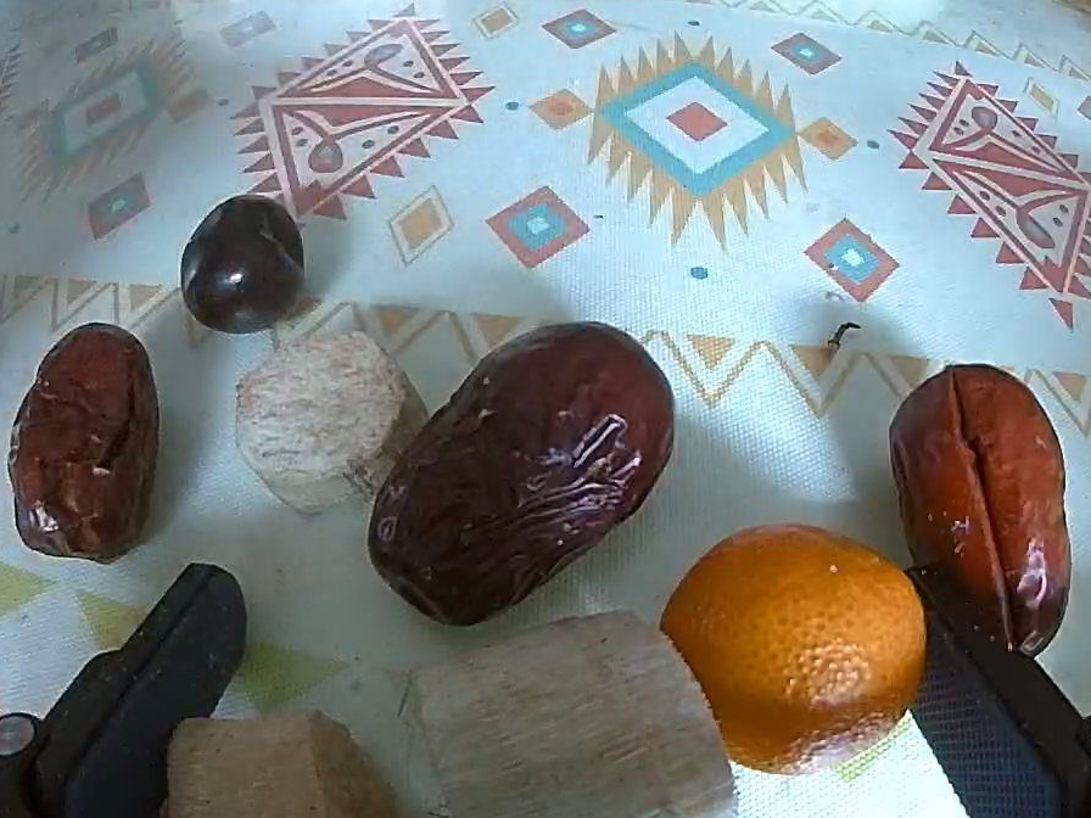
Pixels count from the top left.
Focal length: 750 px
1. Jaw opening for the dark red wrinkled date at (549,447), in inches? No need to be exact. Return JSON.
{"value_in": 1}
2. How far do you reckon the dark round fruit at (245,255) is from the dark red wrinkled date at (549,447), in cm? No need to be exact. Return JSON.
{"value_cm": 7}
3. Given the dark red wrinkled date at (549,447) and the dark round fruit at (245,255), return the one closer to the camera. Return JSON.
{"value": "dark red wrinkled date"}
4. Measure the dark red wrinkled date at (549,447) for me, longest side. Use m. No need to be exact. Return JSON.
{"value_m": 0.05}
